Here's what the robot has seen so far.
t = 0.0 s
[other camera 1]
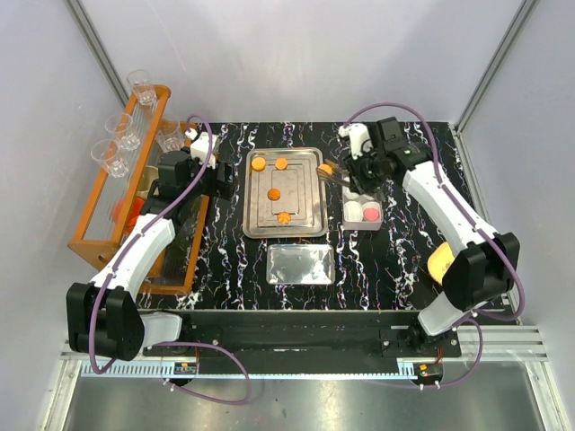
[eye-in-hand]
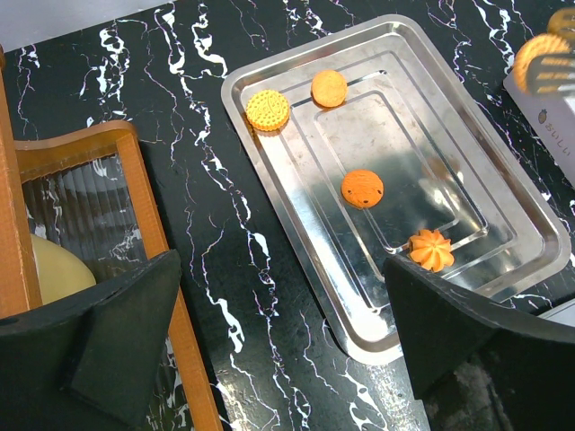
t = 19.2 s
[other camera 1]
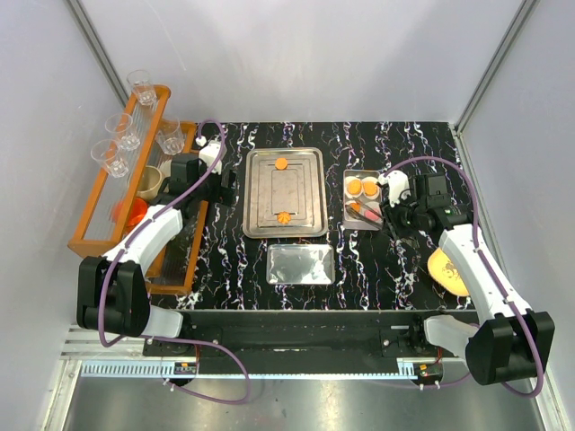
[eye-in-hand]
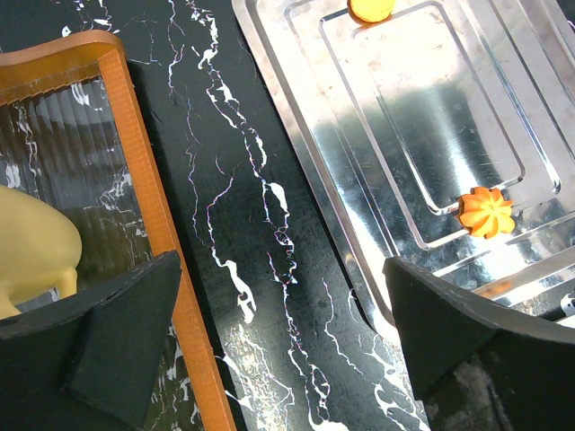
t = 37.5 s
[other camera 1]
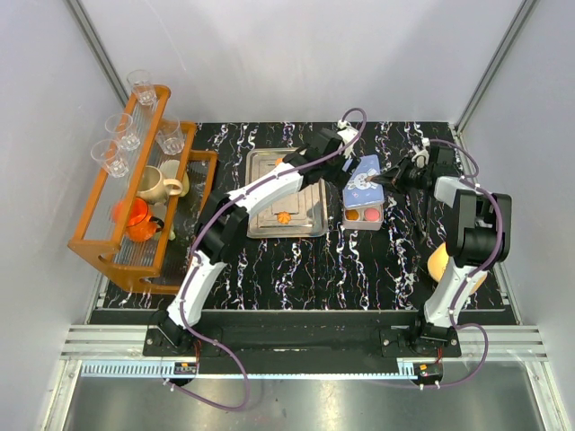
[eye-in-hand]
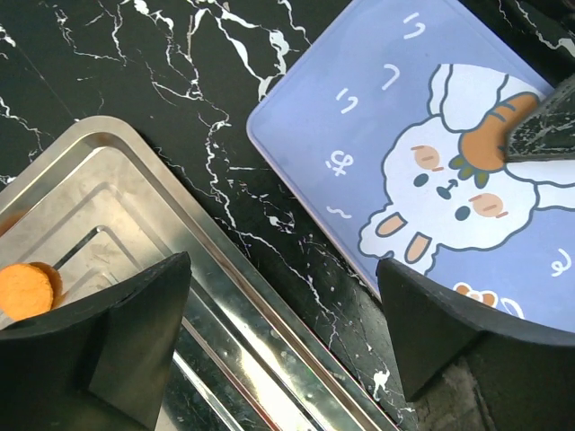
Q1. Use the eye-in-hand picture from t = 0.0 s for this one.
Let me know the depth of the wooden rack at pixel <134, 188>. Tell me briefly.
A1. 34.1 cm.

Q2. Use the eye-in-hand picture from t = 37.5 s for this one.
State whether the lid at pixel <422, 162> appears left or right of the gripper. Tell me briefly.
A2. The answer is right.

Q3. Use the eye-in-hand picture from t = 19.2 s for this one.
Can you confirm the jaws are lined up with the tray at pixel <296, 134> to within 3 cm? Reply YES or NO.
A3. NO

